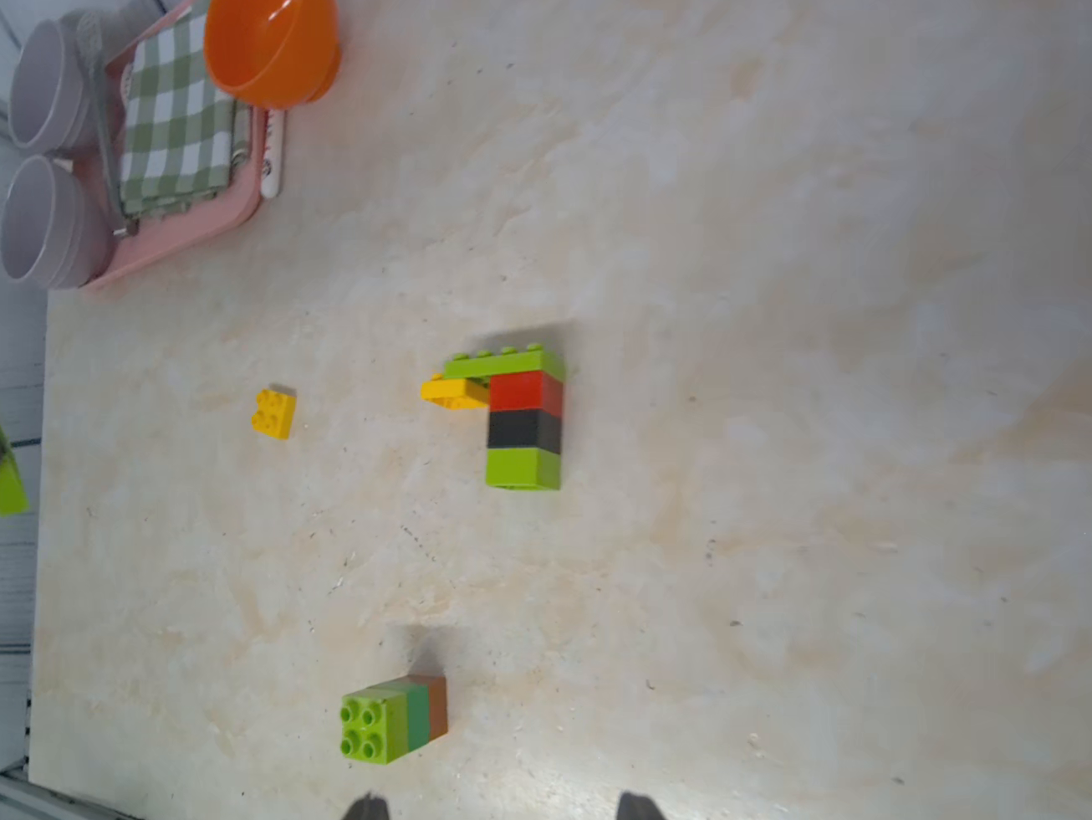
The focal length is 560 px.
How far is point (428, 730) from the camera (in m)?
0.334
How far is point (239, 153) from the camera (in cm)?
46.5
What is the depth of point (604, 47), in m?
0.322
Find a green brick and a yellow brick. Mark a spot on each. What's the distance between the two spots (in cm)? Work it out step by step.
Green brick: at (535, 359), depth ≈ 29.9 cm
Yellow brick: at (273, 418), depth ≈ 43.0 cm
Offset in the image plane ≈ 19.4 cm
Depth offset = 43.0 − 29.9 = 13.1 cm
Distance = √(offset in the image plane² + depth offset²) = √(19.4² + 13.1²) = 23.4 cm
